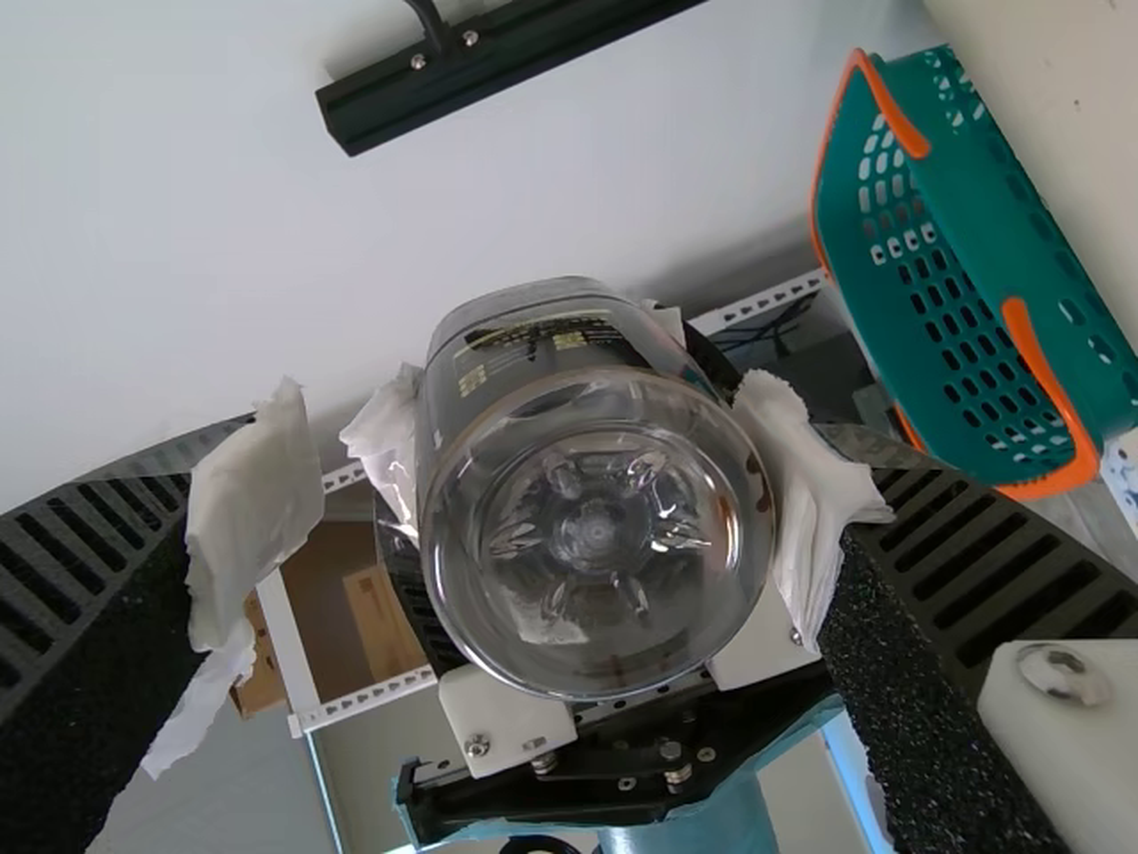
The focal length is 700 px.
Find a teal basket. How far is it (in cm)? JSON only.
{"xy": [953, 232], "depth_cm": 49.5}
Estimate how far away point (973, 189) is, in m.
0.502
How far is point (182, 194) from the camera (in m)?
0.605
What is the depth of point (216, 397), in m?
0.999
